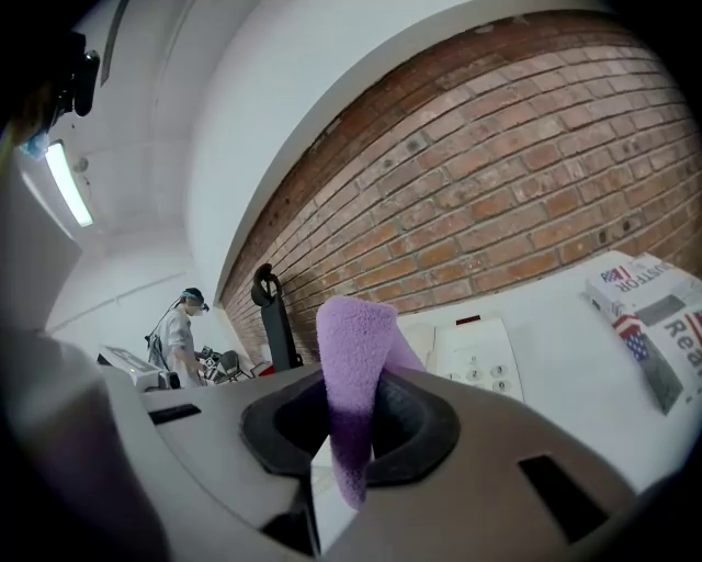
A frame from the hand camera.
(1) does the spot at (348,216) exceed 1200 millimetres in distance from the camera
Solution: no
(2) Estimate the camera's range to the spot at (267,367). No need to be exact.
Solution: 1335 millimetres
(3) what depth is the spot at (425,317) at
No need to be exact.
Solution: 460 millimetres
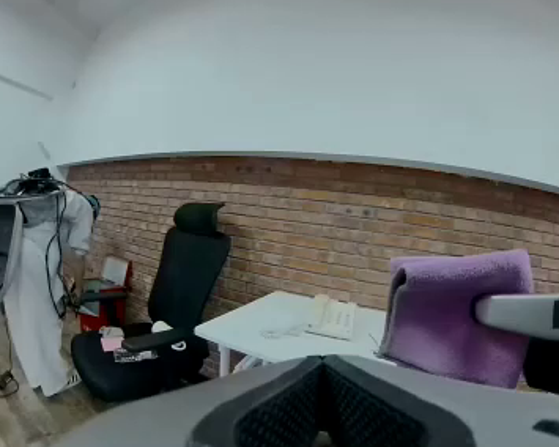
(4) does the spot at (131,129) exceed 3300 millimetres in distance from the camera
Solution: no
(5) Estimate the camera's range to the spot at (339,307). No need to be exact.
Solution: 814 millimetres
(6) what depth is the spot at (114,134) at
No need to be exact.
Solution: 1693 millimetres
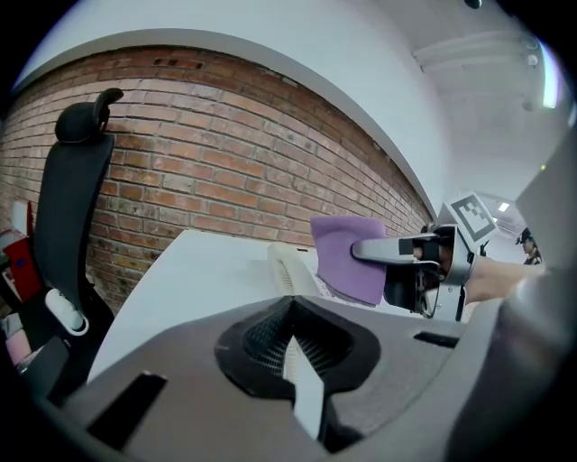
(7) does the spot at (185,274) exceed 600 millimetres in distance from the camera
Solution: no
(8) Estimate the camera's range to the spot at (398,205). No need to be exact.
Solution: 979 millimetres
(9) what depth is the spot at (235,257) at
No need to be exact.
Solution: 380 millimetres
